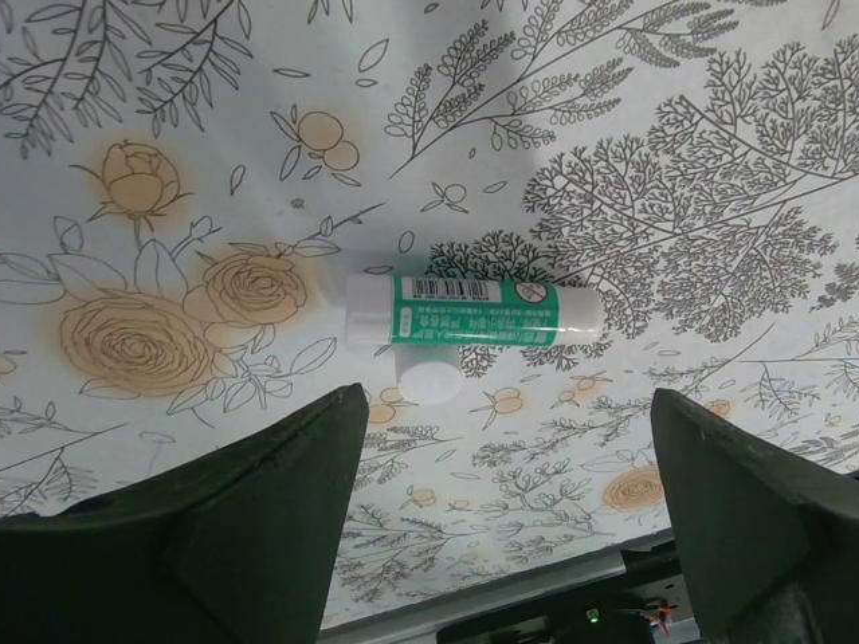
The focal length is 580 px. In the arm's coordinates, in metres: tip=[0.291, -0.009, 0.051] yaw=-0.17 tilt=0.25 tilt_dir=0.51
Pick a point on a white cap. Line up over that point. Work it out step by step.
White cap: at (428, 374)
Going straight down, the gripper lands at: (489, 342)
Error right in the image ≈ -0.019 m
Error up in the image ≈ -0.010 m
Image right, in the arm's axes = (cos(yaw), sin(yaw)) = (cos(-0.17), sin(-0.17)) = (0.986, -0.169)
Image up, in the arm's axes = (-sin(yaw), cos(yaw)) = (0.169, 0.986)
Move = error right * image right + error up * image up = -0.019 * (0.986, -0.169) + (-0.010) * (0.169, 0.986) = (-0.020, -0.007) m
New position = tip + move = (0.291, -0.009) + (-0.020, -0.007) = (0.271, -0.016) m
Length of the move = sqrt((-0.020)^2 + (-0.007)^2) = 0.021 m
Lined up to begin with (within 0.02 m)? 0.021 >= 0.02, so no
